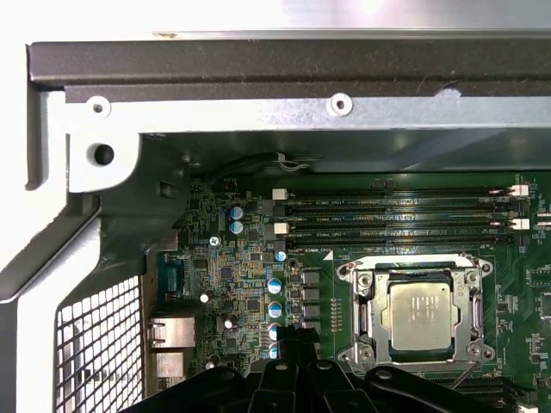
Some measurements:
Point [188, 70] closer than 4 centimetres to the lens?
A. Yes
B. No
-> B. No
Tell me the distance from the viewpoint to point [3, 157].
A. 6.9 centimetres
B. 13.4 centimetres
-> A. 6.9 centimetres
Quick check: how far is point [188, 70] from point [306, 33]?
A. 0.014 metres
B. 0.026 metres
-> B. 0.026 metres
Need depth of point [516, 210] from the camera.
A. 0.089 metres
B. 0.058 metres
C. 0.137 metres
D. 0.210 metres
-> D. 0.210 metres
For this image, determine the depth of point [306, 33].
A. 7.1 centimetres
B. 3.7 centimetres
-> A. 7.1 centimetres
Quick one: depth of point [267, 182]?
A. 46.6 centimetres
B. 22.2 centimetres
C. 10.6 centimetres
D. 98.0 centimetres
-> B. 22.2 centimetres
